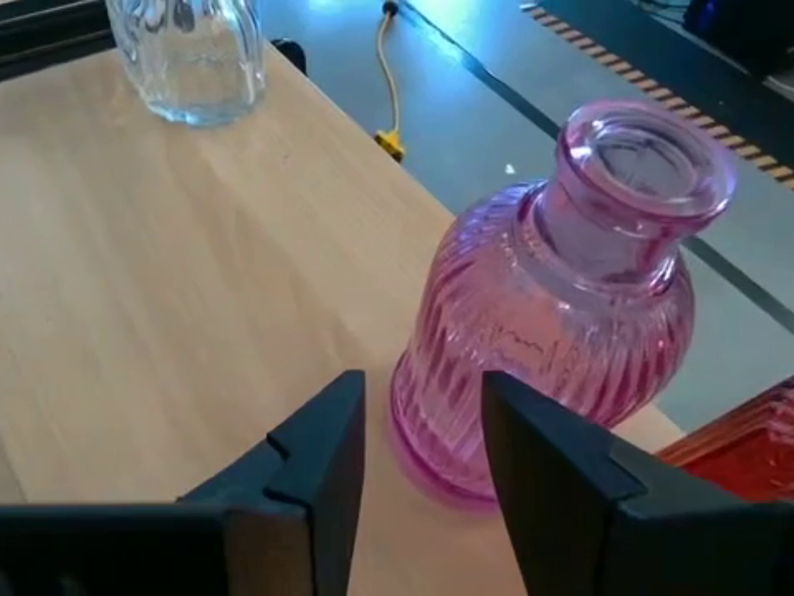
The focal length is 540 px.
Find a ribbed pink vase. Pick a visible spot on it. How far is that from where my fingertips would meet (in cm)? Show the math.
Where the fingertips would meet: at (435, 390), depth ~ 10.9 cm
Ribbed pink vase: at (558, 305), depth ~ 12.1 cm
Ahead = object depth - fingertip depth = 12.1 - 10.9 = 1.2 cm
Right of the fingertips ~ 2.9 cm
Down from the fingertips ~ -1.7 cm
Total distance = sqrt(ahead**2 + right**2 + down**2) = sqrt(1.2**2 + 2.9**2 + (-1.7)**2) = 3.6 cm
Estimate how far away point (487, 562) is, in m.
0.17
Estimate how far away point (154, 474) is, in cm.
17.5
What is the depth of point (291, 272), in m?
0.23
